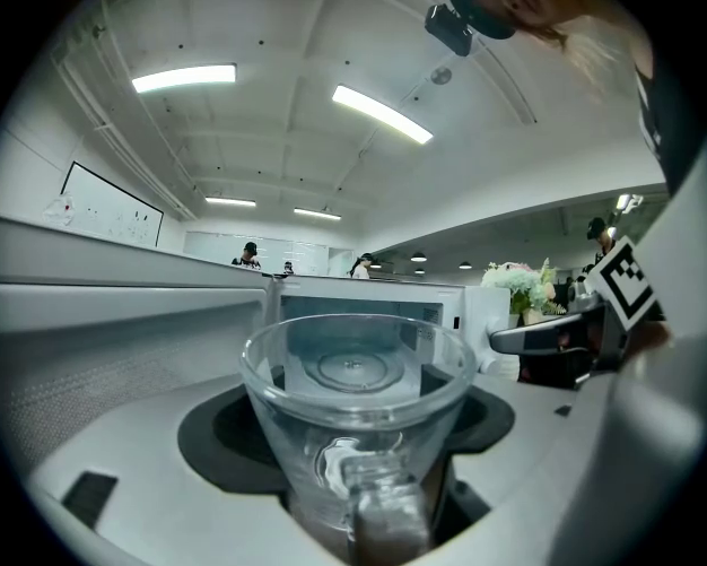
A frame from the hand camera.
1. From where the camera stands, is the spot at (382, 200) or the spot at (366, 150) closer?
The spot at (366, 150)
2. Length of the straight line joining the spot at (382, 200) and the spot at (335, 253) in feet?
7.1 feet
3. nearer the camera? the spot at (225, 345) or the spot at (413, 229)
The spot at (225, 345)
4. From where this photo was taken, how far away is the spot at (273, 147) in feet?
9.4 feet
5. camera to the spot at (334, 136) distance pls
In feet, please.
8.7 feet
6. What's the distance between the spot at (273, 147) and the spot at (366, 150) in feet?
6.4 feet
